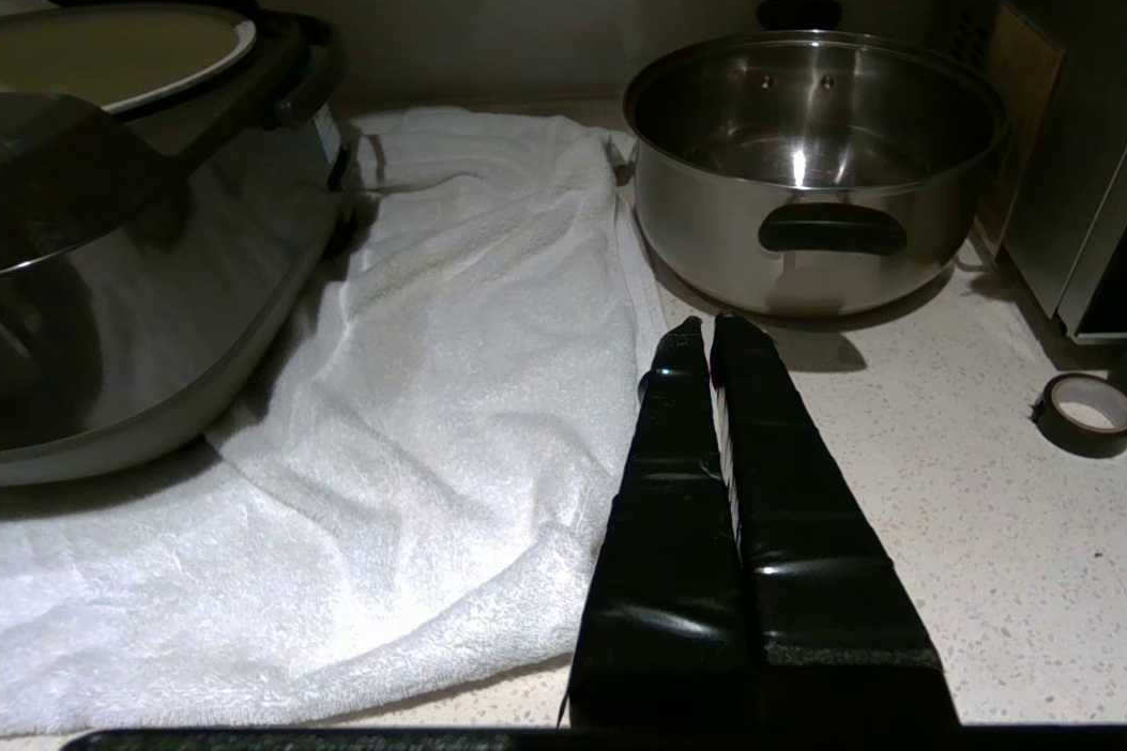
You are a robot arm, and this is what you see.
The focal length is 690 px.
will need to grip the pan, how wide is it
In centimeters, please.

21.2

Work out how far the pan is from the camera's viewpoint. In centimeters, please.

56.2

